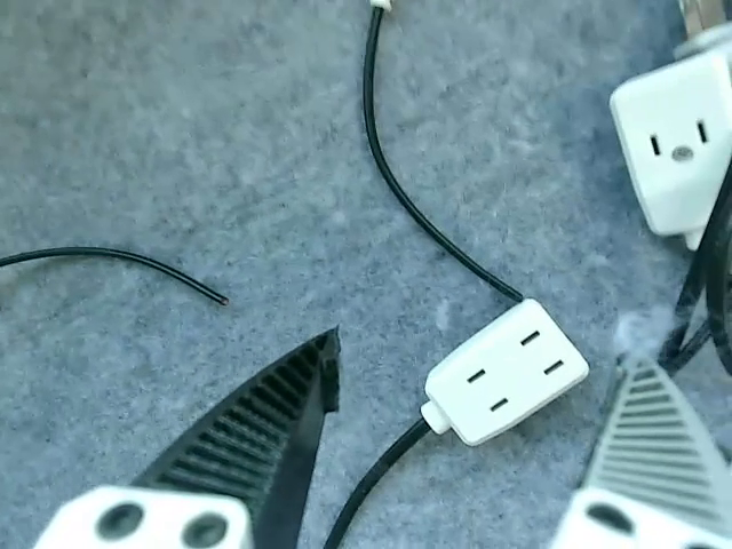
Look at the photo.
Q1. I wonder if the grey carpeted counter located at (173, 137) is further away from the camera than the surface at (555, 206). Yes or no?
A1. Yes.

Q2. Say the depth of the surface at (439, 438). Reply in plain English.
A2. Approximately 19.5 cm.

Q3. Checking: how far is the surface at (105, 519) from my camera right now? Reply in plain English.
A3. The depth is 7.2 cm.

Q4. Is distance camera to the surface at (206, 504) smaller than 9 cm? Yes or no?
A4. Yes.

